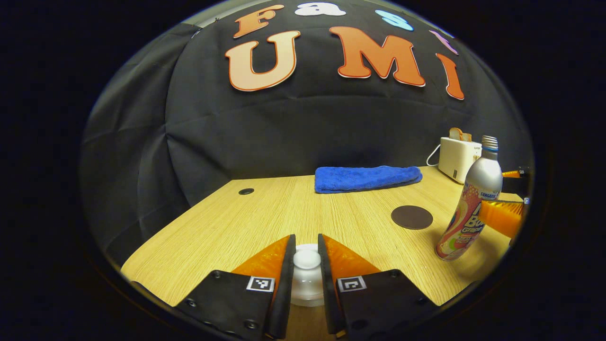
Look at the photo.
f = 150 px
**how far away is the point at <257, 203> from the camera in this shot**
41.9 cm.

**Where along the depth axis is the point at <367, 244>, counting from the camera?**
21.6 cm.

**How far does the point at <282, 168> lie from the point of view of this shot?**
59.5 cm.

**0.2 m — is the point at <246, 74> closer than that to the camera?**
No.

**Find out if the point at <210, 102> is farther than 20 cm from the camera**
Yes.

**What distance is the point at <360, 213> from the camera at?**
31.9 cm.

